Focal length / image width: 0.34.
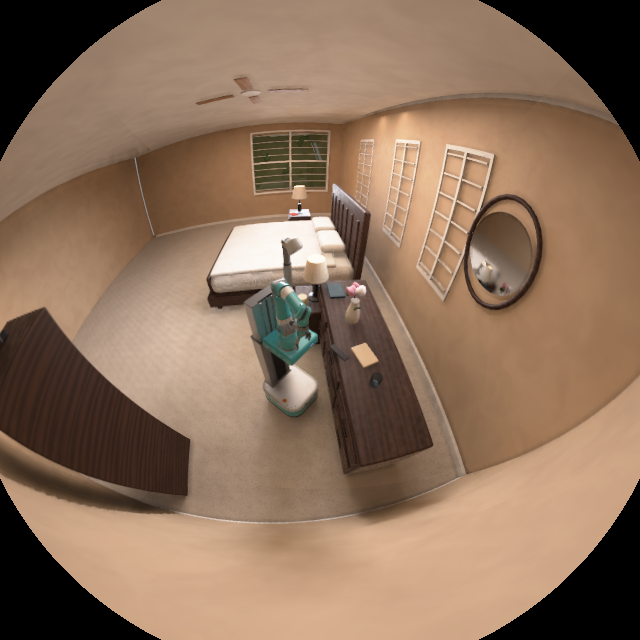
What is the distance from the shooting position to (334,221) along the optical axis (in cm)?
384.9

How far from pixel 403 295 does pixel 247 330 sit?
7.177 ft

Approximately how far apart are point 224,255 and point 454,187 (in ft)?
10.412

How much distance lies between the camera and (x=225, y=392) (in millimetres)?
2134

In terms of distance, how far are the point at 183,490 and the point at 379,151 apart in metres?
5.109

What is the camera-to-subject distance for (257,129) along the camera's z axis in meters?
3.976

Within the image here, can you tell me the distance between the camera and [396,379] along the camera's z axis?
1.471 meters

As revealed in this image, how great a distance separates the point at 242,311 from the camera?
9.982ft

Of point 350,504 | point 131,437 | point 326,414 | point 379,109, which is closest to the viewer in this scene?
point 131,437

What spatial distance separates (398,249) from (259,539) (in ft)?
11.044

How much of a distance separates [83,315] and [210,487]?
4.748 m

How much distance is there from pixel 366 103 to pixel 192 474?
201.61 inches

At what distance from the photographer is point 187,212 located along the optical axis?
525.5 centimetres

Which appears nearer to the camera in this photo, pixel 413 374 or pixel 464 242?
pixel 464 242

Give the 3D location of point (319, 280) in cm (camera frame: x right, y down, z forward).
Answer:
(-0.5, -39.4, 212.5)

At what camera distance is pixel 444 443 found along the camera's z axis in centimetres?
174.6

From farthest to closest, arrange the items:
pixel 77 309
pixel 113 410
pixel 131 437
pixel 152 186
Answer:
pixel 152 186, pixel 77 309, pixel 131 437, pixel 113 410

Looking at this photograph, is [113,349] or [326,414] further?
[113,349]

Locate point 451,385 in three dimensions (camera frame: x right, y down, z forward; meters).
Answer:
(1.348, 0.671, 1.854)

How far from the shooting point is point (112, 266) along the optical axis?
3678 millimetres

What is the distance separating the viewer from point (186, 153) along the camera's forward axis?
3.947 m

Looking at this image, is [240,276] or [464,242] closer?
[464,242]

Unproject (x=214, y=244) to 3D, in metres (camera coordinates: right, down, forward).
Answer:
(-2.632, -1.883, 4.706)
